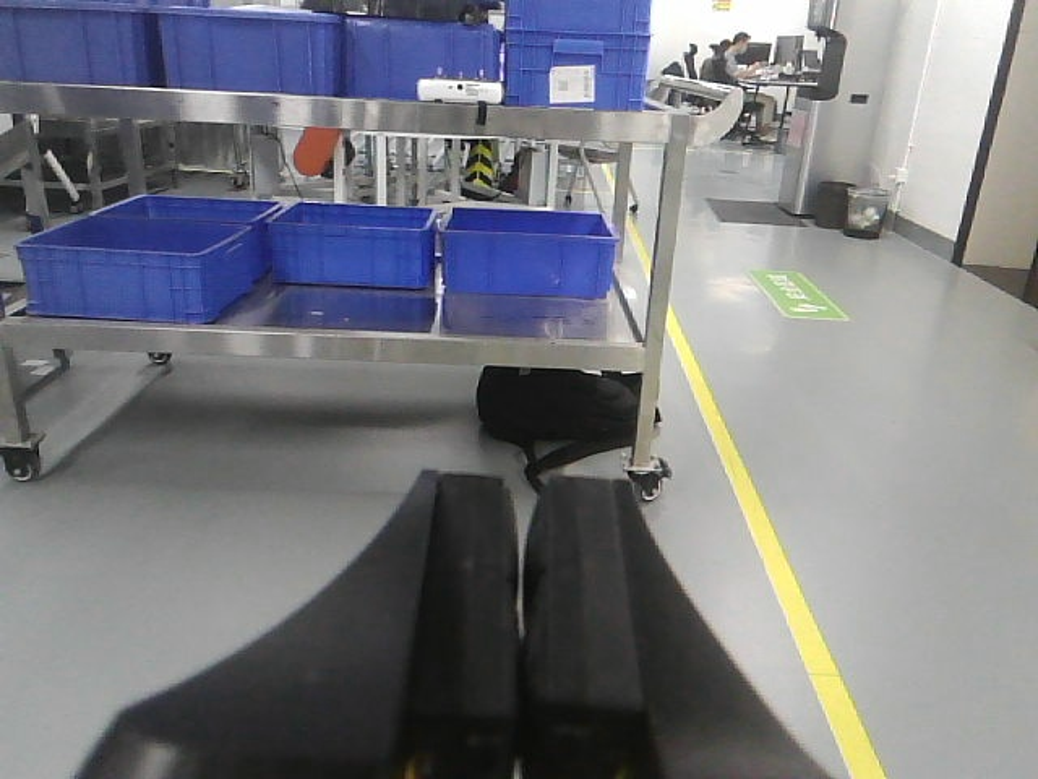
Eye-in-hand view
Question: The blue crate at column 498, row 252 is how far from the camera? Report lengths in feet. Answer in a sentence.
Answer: It's 6.1 feet away.

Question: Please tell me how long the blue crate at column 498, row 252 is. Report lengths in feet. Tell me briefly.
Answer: Estimated 1.3 feet.

